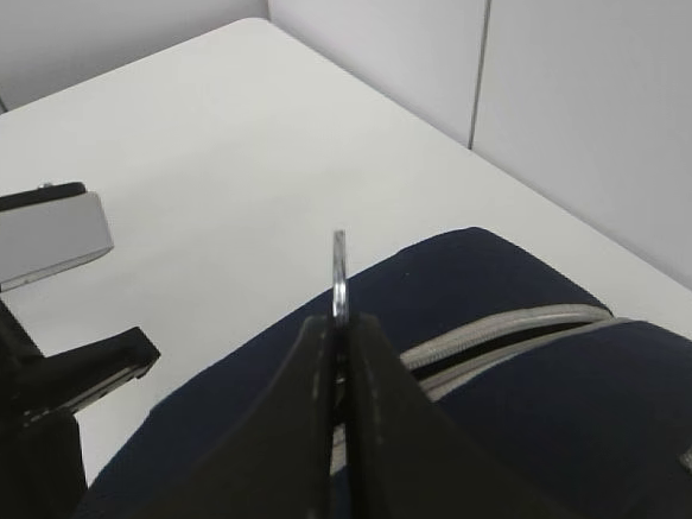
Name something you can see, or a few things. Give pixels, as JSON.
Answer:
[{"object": "lunch bag", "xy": [533, 407]}, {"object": "ring", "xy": [340, 267]}]

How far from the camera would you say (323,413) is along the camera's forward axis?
0.084 metres

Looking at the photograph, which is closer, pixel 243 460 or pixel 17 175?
pixel 243 460

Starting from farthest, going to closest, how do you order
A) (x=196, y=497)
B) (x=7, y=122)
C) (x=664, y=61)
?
1. (x=7, y=122)
2. (x=664, y=61)
3. (x=196, y=497)

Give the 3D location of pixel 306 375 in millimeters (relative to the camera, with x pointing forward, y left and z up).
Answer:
(93, 6, -18)

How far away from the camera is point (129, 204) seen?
575 mm

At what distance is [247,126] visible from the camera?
64.7cm

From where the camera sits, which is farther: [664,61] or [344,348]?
[664,61]

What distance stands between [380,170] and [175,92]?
29.6 centimetres

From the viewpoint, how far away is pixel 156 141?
64.0 centimetres

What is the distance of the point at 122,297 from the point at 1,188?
22.7 centimetres

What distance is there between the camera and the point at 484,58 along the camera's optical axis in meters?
0.532

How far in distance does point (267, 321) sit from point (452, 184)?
225mm

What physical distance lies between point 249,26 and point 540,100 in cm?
46.0

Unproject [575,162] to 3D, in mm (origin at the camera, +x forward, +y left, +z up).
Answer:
(510, -201, 86)

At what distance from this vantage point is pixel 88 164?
0.622 meters

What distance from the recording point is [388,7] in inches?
23.74

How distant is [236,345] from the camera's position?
18.00 inches
